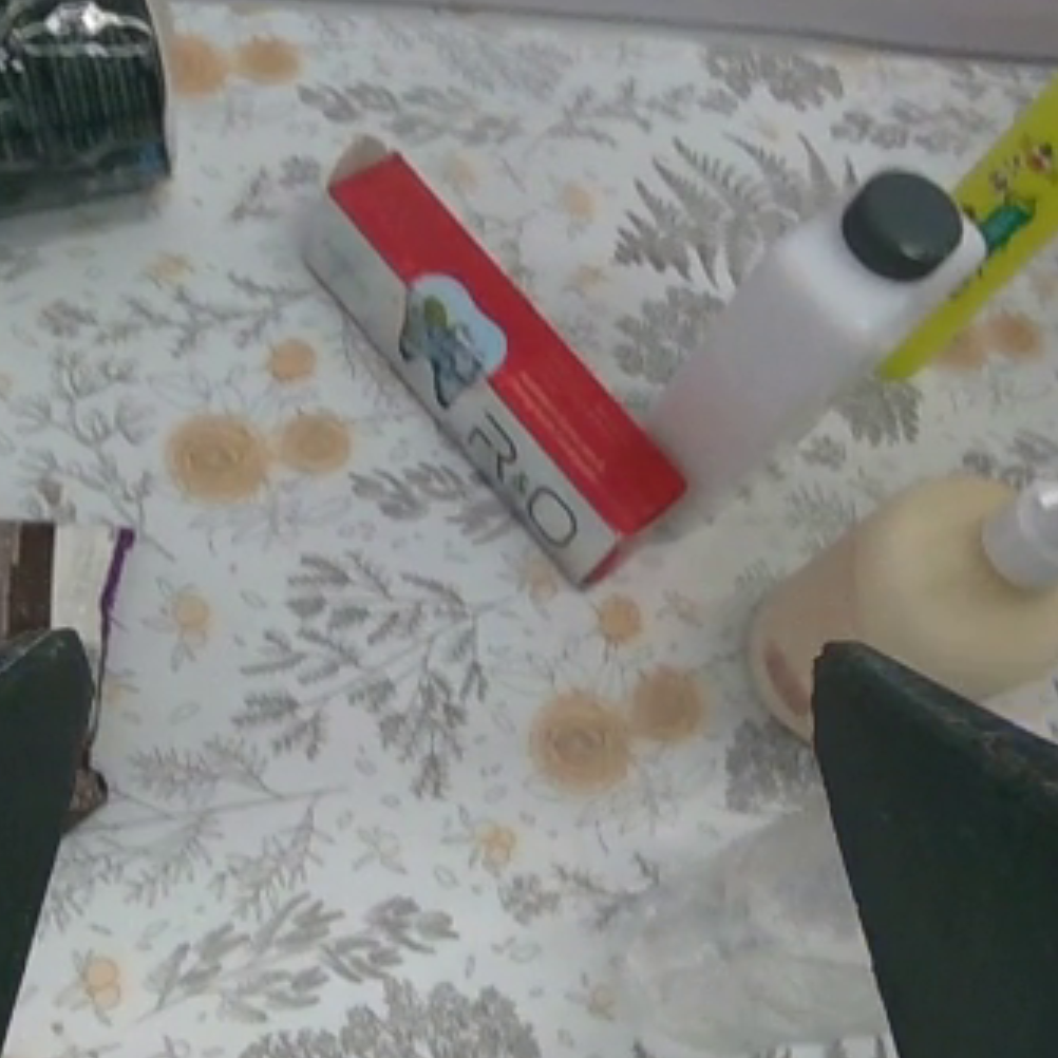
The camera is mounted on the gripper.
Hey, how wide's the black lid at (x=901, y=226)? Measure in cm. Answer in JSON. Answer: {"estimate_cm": 3.4}
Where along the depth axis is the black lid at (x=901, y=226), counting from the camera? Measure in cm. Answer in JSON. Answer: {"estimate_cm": 38.3}
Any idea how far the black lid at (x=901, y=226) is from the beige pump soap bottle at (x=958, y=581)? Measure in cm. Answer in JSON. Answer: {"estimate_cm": 11.5}
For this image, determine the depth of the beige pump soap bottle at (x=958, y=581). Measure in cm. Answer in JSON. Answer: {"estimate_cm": 40.0}
